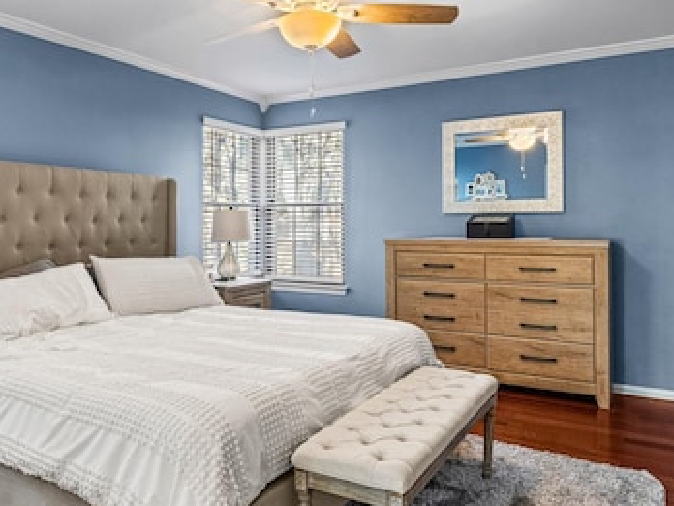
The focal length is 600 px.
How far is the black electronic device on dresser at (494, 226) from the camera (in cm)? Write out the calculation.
Endpoints: (465, 226), (516, 226)
Physical span ≈ 38.8 cm
Span in the image = 516 − 465 = 51 px
Distance = focal length × physical span ÷ span in the image = 600 × 38.8 ÷ 51 = 456.5 cm
